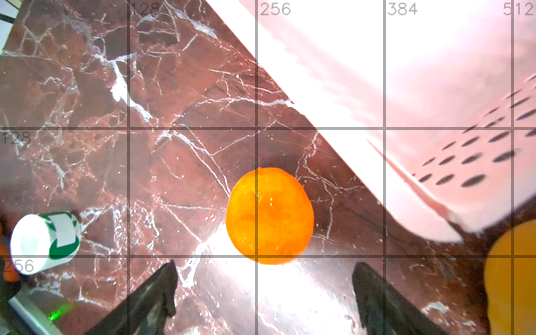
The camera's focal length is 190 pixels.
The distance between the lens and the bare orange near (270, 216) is 0.12 m.
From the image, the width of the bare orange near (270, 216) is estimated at 0.06 m.
